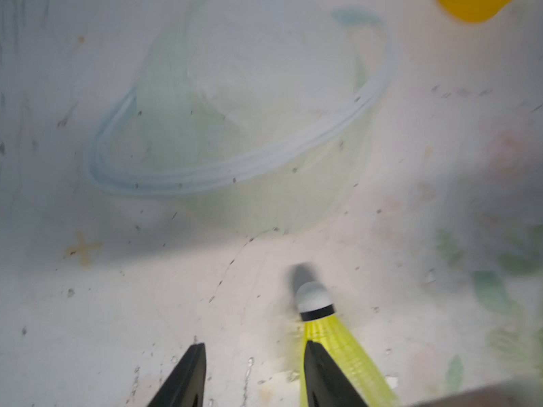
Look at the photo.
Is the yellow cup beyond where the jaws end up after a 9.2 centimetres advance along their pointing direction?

Yes

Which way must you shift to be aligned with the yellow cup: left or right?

Right

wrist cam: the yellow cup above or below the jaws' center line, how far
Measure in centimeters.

Up 14.8 centimetres

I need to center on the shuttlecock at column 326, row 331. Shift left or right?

Right

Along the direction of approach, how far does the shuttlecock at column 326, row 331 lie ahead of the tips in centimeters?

About 6.7 centimetres

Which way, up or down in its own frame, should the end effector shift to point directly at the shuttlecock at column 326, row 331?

Down

